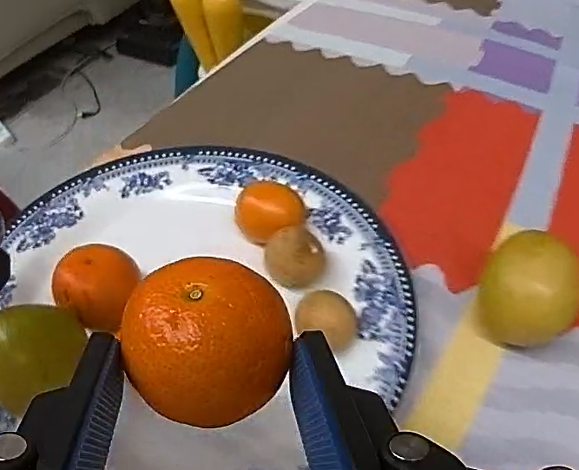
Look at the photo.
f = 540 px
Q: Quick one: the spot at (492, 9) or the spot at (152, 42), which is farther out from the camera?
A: the spot at (152, 42)
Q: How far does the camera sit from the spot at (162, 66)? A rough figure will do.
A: around 1.8 meters
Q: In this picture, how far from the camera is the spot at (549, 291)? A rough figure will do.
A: around 0.2 meters
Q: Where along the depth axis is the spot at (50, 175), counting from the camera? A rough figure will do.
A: around 1.4 meters
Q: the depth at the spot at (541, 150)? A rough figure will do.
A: around 0.3 meters
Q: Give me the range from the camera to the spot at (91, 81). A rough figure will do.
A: around 1.8 meters
